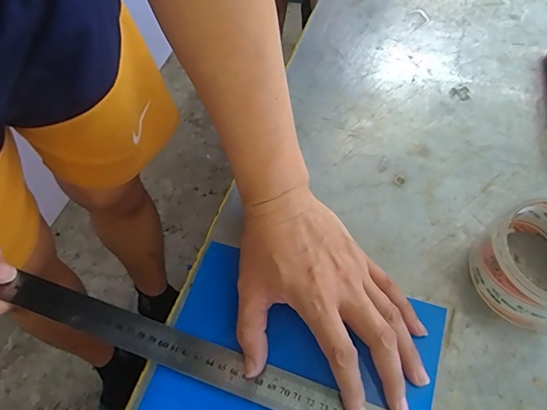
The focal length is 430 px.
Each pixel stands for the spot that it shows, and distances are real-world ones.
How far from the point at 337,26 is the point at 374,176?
0.205 metres

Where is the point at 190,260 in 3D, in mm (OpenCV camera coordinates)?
(-223, 149, 1175)

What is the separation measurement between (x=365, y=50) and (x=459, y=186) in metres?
0.189

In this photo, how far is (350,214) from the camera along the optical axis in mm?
382

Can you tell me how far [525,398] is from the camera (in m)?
0.305

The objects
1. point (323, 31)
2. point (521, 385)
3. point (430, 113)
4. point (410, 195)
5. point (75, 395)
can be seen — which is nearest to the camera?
point (521, 385)

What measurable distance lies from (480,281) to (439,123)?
0.546 feet

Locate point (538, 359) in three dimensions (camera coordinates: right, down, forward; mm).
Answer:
(198, 115, 317)

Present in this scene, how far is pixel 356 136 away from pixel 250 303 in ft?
0.653

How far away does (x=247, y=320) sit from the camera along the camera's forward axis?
0.317 m

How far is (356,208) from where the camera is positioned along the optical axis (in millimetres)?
386

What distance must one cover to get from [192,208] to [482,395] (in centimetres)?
101.5

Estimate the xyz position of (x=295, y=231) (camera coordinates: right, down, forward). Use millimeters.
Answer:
(17, 20, 324)

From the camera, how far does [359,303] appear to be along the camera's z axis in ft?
1.010

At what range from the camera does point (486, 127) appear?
0.418 metres

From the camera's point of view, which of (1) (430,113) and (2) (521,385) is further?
(1) (430,113)

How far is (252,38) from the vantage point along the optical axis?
11.26 inches

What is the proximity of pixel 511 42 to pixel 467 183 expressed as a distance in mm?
197

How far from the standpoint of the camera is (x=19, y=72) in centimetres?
43.3

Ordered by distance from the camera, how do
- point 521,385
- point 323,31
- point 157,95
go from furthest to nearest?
point 157,95 → point 323,31 → point 521,385

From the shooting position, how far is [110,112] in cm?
57.0

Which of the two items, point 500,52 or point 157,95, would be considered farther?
point 157,95

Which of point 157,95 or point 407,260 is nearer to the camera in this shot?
point 407,260
